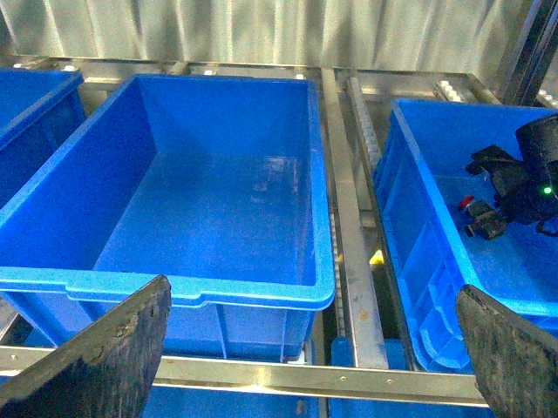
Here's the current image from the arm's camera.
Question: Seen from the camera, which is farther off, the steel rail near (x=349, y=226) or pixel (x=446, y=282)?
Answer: steel rail near (x=349, y=226)

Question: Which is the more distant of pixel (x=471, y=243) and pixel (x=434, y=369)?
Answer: pixel (x=471, y=243)

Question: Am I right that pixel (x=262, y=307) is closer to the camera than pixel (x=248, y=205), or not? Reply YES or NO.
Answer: YES.

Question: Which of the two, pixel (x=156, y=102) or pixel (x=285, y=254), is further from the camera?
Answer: pixel (x=156, y=102)

